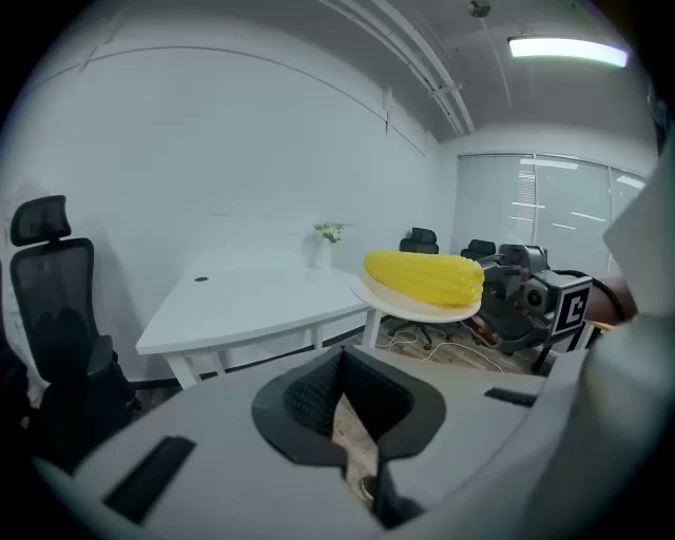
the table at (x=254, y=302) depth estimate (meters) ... 0.52
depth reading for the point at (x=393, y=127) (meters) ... 1.34
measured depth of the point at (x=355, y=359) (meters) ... 0.09
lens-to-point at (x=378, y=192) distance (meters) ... 1.40
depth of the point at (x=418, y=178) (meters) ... 1.77
